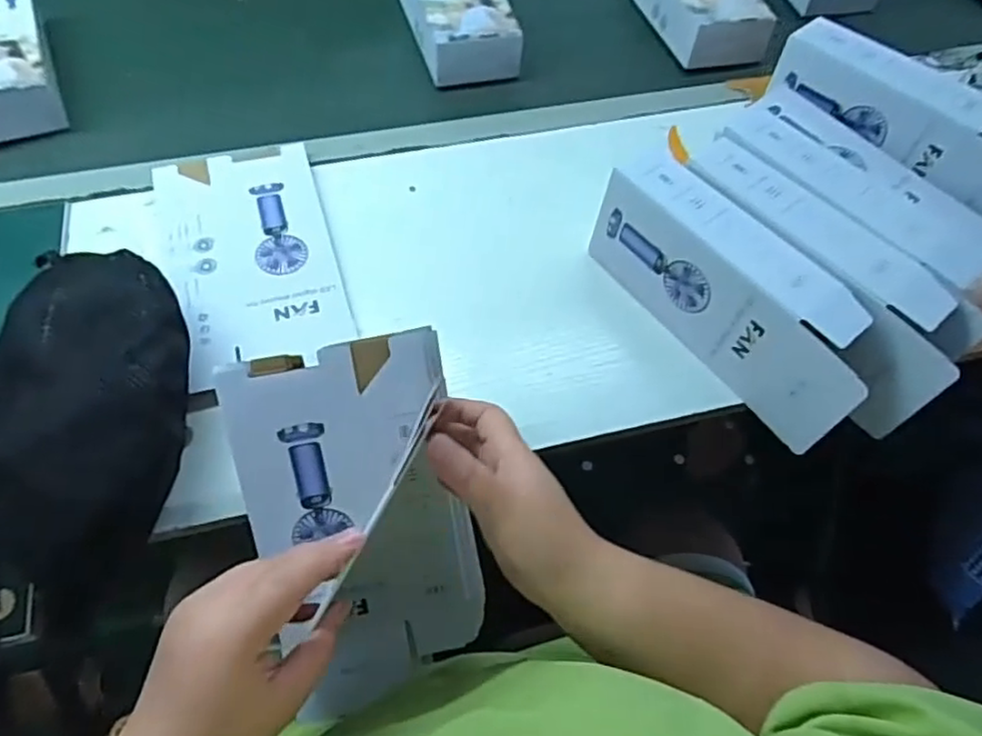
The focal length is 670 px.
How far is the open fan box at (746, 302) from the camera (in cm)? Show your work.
Opposite edges: (613, 170), (858, 407)
True size ~ 27.5 cm
Size in the image = sqrt((858 - 613)**2 + (407 - 170)**2) = 341 px
Depth = focal length * true size / size in the image = 670 * 27.5 / 341 = 54.0 cm
